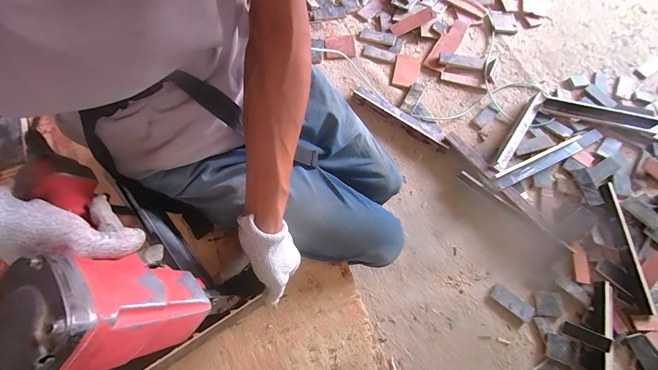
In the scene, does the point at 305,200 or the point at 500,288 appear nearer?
the point at 305,200

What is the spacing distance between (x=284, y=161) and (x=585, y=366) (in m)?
1.326

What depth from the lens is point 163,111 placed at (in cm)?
34.8

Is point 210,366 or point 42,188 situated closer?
point 42,188

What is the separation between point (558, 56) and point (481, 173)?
0.967 metres

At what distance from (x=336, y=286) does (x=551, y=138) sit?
1.416m

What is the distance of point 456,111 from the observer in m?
1.450

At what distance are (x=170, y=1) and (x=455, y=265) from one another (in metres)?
1.230

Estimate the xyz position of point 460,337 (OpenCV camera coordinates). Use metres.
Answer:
(0.486, 0.562, 1.052)

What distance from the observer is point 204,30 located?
0.826ft

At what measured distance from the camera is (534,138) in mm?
1358

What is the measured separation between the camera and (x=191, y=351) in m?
0.439

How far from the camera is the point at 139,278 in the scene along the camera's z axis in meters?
0.251

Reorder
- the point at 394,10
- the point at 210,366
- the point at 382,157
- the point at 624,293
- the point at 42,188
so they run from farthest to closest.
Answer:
the point at 394,10 > the point at 624,293 > the point at 382,157 > the point at 210,366 > the point at 42,188

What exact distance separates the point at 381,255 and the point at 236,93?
13.03 inches

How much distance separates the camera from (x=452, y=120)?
1.442 meters

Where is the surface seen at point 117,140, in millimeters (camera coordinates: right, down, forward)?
(-267, -56, 359)

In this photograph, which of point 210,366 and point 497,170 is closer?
point 210,366

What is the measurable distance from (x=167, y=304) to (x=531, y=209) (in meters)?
1.371

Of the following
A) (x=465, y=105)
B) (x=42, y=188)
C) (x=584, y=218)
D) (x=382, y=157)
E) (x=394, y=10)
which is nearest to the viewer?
(x=42, y=188)

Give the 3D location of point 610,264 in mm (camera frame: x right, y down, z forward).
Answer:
(1102, 310, 1118)

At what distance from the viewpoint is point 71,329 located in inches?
7.05

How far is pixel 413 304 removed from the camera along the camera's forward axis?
1092mm
